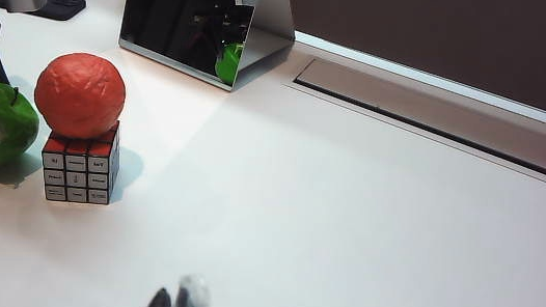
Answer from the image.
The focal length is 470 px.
If you index the photo as a matrix with rows counted from the top, does the orange-red fruit at <81, 91> sit in a later row than the cube at <81, 167>?
Answer:
no
If a gradient fades the image to black at its bottom edge, which of the cube at <81, 167> or the orange-red fruit at <81, 91> would be dimmed more?
Answer:
the cube
